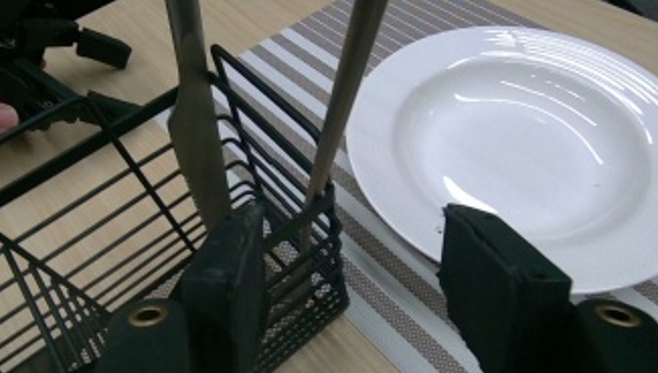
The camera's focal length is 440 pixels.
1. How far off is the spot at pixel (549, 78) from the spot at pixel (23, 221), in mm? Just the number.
381
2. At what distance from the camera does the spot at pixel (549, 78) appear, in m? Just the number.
0.316
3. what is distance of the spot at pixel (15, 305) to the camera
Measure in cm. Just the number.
26.1
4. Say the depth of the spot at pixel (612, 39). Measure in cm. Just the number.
37.5
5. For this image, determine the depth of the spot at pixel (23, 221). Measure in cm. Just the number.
29.6
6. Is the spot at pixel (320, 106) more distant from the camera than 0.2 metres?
yes
